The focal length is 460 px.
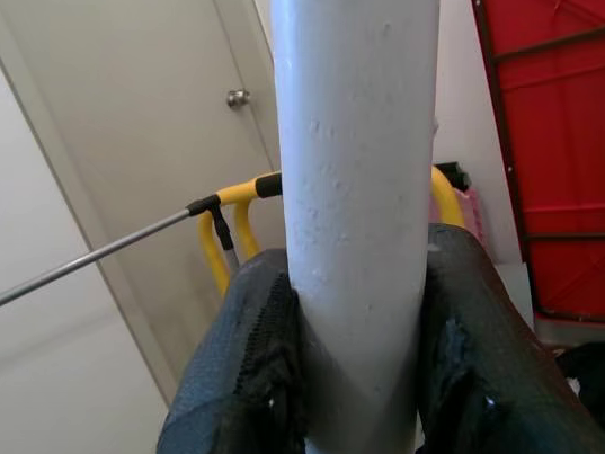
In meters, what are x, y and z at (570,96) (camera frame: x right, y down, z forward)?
(0.496, -0.242, 0.834)

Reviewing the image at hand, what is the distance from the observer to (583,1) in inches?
30.26

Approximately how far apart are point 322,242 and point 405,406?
33 millimetres

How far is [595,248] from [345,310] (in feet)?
3.322

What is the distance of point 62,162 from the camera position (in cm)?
92.5

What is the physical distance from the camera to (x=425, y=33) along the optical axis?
6.0cm

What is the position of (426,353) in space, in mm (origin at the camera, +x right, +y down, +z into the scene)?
(19, 19, 71)

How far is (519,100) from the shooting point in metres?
0.885

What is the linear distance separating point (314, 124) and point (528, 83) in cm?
94.7

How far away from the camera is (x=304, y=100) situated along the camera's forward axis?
6.1 centimetres

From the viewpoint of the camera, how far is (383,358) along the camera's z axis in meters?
0.072

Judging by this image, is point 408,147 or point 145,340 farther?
point 145,340

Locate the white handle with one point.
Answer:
(352, 169)

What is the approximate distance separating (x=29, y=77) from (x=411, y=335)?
1.041m

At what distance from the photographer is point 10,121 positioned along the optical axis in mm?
845

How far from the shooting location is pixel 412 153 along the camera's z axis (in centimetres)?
6.3

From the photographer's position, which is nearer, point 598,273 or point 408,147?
point 408,147

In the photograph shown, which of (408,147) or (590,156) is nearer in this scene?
(408,147)
